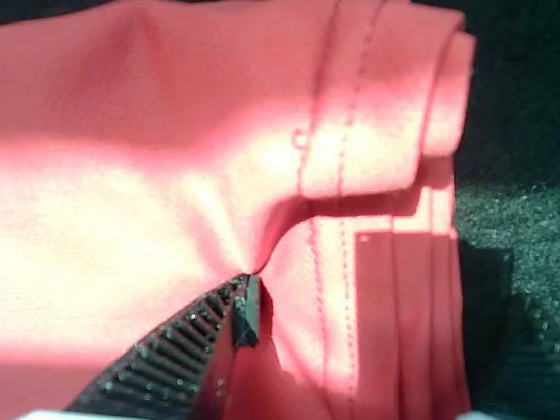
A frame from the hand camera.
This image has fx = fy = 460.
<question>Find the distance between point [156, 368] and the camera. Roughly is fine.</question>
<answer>9 cm or so.</answer>
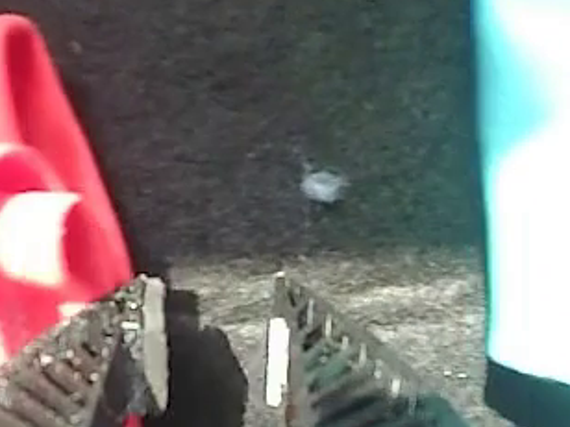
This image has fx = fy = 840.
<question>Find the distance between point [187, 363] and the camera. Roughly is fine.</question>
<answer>16 cm or so.</answer>
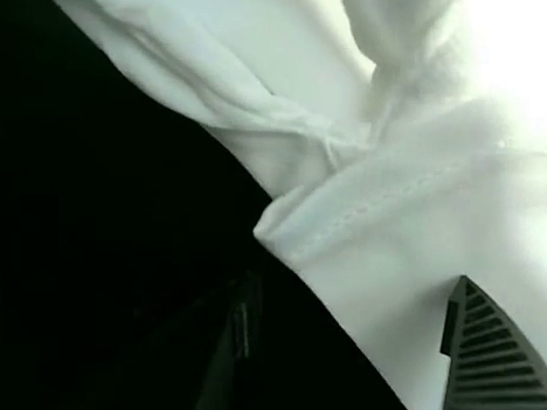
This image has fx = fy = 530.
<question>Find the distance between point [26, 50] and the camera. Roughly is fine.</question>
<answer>14 cm or so.</answer>
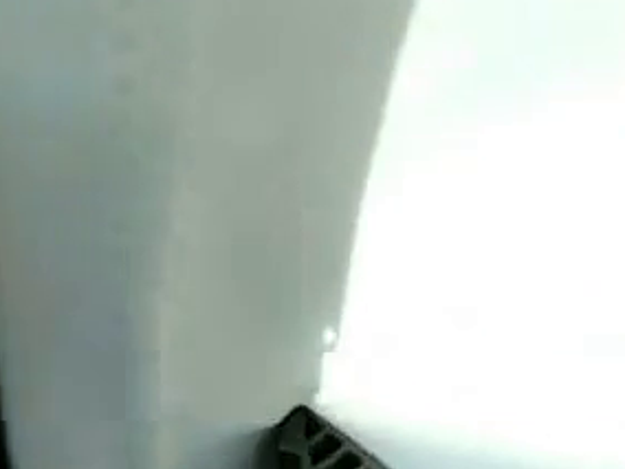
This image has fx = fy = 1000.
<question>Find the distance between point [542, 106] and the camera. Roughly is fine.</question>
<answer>17 cm or so.</answer>
